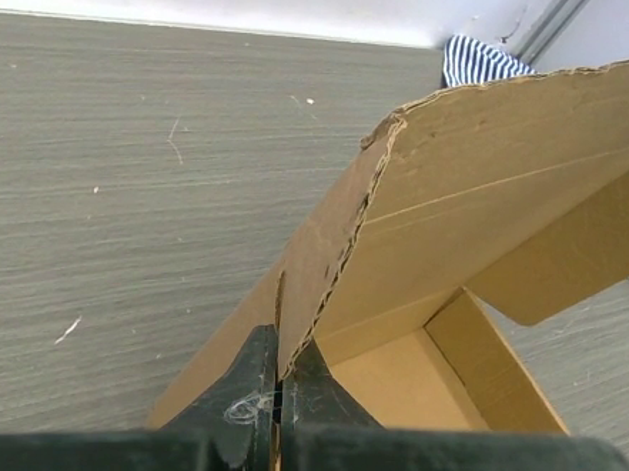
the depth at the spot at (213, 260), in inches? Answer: 17.1 inches
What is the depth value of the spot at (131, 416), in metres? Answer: 0.338 metres
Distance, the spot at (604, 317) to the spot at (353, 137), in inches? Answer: 12.5 inches
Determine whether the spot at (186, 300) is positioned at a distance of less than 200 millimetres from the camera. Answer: no
